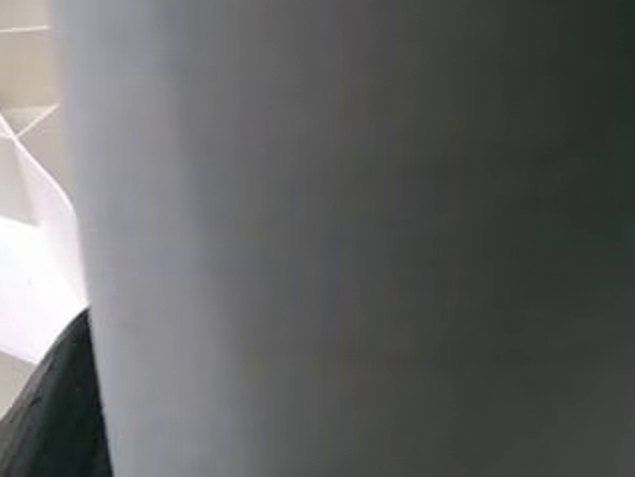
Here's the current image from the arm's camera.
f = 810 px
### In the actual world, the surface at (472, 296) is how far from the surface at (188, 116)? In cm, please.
2.2

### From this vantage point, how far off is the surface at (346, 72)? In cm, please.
4.7

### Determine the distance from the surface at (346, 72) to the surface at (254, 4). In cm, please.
0.7

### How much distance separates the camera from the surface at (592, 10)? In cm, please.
4.4

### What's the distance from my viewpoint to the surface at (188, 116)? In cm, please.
5.2

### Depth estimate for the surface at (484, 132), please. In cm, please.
4.7

